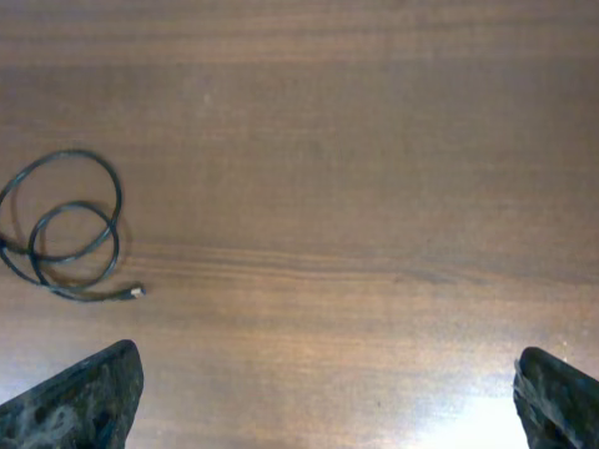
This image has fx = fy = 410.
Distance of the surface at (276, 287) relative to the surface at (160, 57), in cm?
33.5 centimetres
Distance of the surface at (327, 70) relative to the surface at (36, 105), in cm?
38.4 centimetres
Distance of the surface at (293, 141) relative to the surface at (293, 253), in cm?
13.8 centimetres
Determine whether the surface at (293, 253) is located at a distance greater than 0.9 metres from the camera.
no
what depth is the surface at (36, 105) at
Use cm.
55.6 centimetres
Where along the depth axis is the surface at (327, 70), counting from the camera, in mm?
509 millimetres
